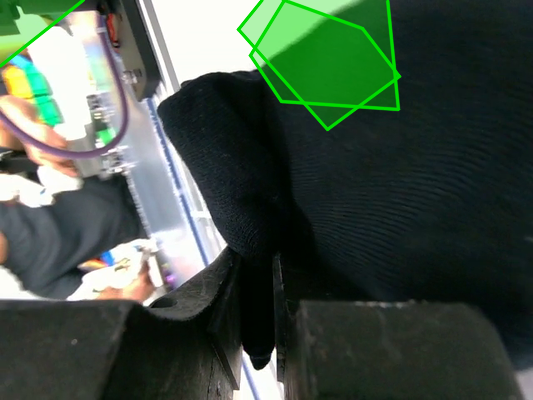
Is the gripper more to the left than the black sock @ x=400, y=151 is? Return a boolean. True
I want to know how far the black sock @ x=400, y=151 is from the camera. 7.2 cm.
